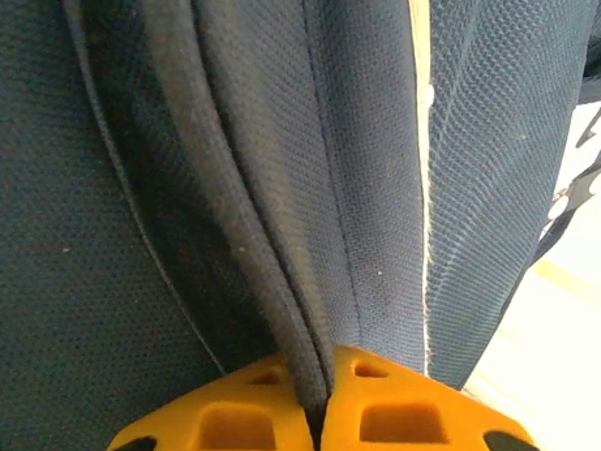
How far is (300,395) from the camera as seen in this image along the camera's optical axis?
0.074 metres

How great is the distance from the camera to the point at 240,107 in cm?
6.1

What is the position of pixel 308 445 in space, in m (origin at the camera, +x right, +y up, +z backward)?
(0.001, -0.027, -0.064)

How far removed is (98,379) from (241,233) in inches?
1.74

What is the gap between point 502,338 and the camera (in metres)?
0.788

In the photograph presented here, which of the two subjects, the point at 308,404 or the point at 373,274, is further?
the point at 373,274

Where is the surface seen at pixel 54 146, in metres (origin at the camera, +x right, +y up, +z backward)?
(-0.033, 0.011, -0.068)

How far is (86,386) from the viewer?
0.089m

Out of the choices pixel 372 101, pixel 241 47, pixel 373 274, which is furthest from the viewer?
pixel 373 274

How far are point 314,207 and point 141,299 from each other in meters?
0.032

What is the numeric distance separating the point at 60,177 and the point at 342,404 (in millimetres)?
50

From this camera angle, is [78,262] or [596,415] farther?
[596,415]

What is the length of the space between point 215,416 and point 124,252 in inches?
1.11

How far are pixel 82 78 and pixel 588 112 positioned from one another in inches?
7.99

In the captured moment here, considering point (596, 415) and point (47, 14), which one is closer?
point (47, 14)

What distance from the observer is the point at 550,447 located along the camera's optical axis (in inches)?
28.22

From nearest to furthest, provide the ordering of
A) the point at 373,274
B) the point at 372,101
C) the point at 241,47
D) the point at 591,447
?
1. the point at 241,47
2. the point at 372,101
3. the point at 373,274
4. the point at 591,447

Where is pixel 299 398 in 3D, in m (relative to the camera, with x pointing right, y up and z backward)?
(0.000, -0.024, -0.074)

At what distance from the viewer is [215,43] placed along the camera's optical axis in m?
0.057

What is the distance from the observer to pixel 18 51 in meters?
0.061

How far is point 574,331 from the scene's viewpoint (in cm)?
74.7

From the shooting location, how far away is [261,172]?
0.213 feet

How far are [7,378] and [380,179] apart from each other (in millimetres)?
69
